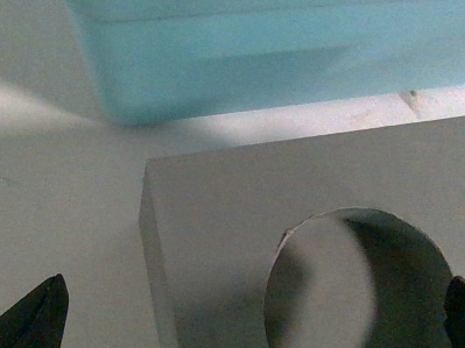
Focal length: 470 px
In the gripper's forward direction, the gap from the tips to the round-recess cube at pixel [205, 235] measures 0.3 in.
